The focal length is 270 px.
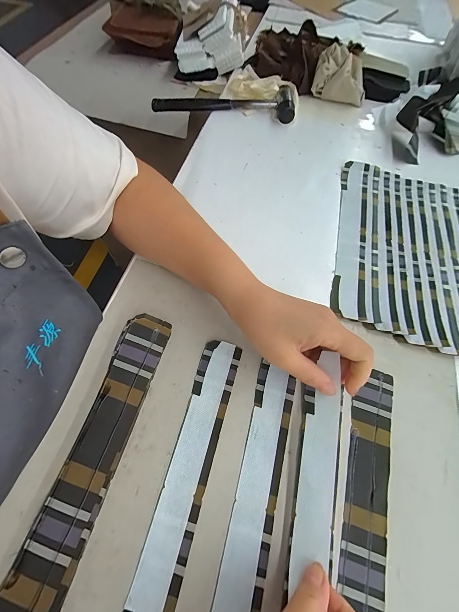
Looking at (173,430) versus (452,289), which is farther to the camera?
(452,289)

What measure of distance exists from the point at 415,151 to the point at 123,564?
0.594m

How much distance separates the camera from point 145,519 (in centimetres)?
21.1

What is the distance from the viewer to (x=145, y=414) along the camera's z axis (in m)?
0.247

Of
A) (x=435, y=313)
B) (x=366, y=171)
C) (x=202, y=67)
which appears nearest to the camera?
(x=435, y=313)

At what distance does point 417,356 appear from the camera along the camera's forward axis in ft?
0.912

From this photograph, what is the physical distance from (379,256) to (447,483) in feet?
0.774

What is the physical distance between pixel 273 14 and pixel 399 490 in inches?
38.96

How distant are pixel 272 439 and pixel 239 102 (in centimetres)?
50.4

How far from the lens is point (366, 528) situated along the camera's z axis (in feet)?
0.705

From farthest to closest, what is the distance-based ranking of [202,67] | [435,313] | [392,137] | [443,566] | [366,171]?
[202,67] > [392,137] > [366,171] > [435,313] > [443,566]

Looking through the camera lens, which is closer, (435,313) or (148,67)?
(435,313)

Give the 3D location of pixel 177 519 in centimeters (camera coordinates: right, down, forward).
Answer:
(-4.1, 17.0, 21.2)

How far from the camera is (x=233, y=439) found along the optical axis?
0.777ft

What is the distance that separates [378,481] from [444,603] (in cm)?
7.9

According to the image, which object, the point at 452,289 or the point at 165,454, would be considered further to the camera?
the point at 452,289

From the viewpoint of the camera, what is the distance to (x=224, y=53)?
0.491 metres

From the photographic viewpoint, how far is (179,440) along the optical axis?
23.6 centimetres

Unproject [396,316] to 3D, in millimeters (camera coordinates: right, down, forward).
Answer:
(183, 12, 292)

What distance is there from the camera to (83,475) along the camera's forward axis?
0.694 ft

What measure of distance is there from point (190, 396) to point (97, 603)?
0.150 m

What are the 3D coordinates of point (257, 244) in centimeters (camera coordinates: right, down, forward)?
(4.0, -8.7, 38.2)

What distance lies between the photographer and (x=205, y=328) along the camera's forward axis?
0.282 meters
